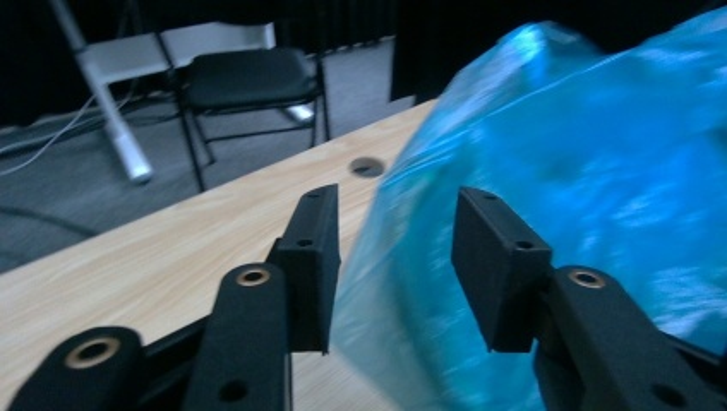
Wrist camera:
- Please tell me the depth of the spot at 290,62 as seen from the camera.
- 4.0 feet
- what is distance of the spot at 167,125 to the camera
- 5.7 feet
- How far away does the spot at 141,264 sit from the point where this was shot?
- 1.2 feet
- What's the distance from my viewpoint to the spot at 110,40?
- 5.1 feet
- The spot at 19,184 nearer to the lens than the spot at 240,187?
- nope
